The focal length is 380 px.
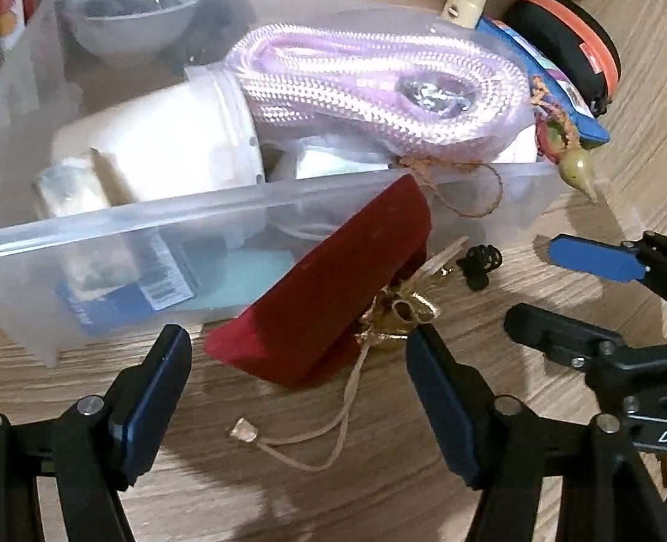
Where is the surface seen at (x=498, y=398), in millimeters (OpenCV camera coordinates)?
(39, 30, 79)

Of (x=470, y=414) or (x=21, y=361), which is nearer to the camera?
(x=470, y=414)

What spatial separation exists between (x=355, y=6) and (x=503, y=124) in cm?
15.5

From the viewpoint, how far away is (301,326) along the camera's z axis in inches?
4.34

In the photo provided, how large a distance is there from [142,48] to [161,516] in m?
0.221

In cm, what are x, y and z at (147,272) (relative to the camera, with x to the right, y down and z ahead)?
(-4.8, 0.1, 8.9)

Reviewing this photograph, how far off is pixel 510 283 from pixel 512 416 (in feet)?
0.464

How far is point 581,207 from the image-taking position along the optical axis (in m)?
0.276

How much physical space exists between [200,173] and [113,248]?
0.126 feet

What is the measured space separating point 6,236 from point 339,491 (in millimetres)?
127

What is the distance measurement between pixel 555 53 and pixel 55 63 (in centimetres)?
42.6

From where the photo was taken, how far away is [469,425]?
7.3 centimetres

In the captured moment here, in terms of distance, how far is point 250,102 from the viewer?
0.112m

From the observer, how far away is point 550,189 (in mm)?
159

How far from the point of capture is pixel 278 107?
11.1 centimetres

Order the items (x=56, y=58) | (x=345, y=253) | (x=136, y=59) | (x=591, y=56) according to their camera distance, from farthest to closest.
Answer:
(x=591, y=56) > (x=136, y=59) > (x=56, y=58) > (x=345, y=253)

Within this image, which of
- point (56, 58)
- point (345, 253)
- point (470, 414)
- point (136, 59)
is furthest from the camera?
point (136, 59)

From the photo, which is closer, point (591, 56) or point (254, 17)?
point (254, 17)

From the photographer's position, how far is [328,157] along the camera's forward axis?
0.383 ft

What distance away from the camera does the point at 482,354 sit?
0.549 ft

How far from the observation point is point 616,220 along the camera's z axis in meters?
0.292

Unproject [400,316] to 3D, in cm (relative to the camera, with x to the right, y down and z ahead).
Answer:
(2.4, 1.6, 13.3)

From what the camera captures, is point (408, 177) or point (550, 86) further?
point (550, 86)
